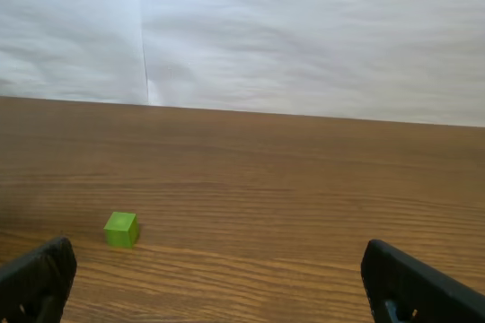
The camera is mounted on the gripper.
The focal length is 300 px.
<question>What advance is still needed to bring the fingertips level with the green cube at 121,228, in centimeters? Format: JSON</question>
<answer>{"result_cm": 16.5}</answer>
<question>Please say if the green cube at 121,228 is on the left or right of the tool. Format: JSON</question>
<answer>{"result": "left"}</answer>
